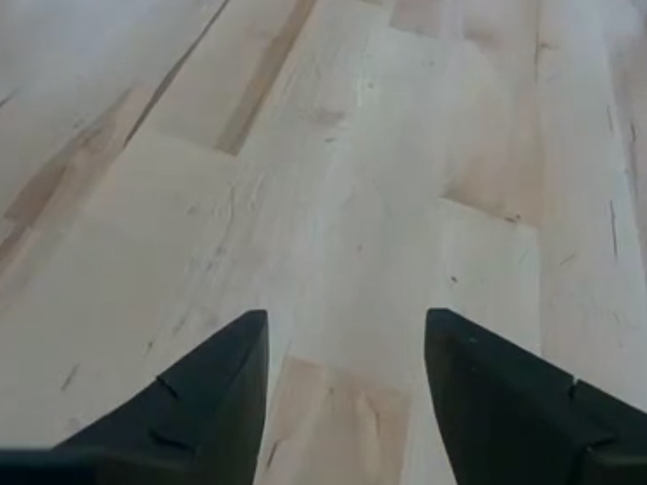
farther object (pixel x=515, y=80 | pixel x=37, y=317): pixel x=515, y=80
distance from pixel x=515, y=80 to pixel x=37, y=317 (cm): 26.4
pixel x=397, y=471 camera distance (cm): 16.9
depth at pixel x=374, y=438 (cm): 17.3
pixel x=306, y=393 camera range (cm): 17.8
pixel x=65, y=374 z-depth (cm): 16.5
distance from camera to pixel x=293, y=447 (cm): 16.6
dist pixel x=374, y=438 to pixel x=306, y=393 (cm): 2.5
